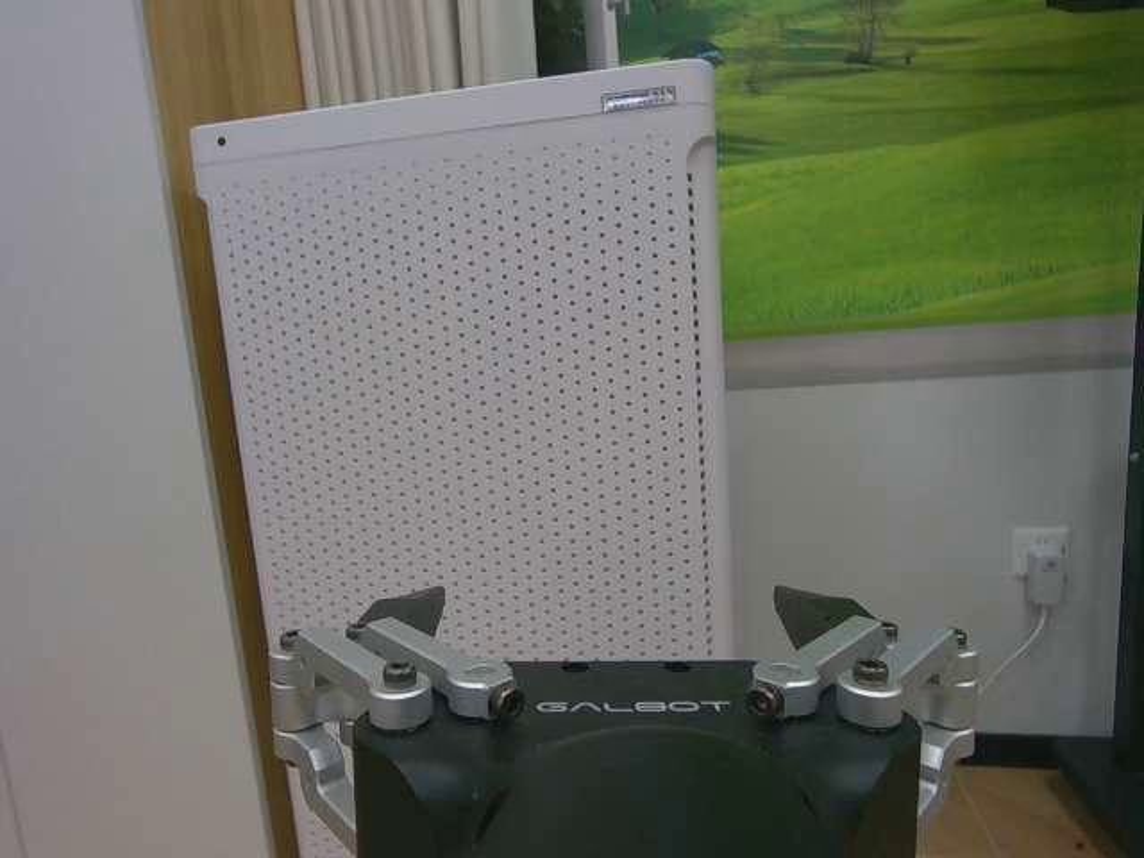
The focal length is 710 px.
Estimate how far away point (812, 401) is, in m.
1.17
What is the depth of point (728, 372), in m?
1.18
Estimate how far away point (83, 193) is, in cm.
80.0
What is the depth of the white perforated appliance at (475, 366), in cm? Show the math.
True size ≈ 53.7 cm
Opposite edges: (230, 376), (721, 358)
Size in pixels = sqrt((721 - 230)^2 + (376 - 358)^2) = 491 px
Distance from the camera = focal length * true size / size in pixels = 710 * 53.7 / 491 = 77.7 cm
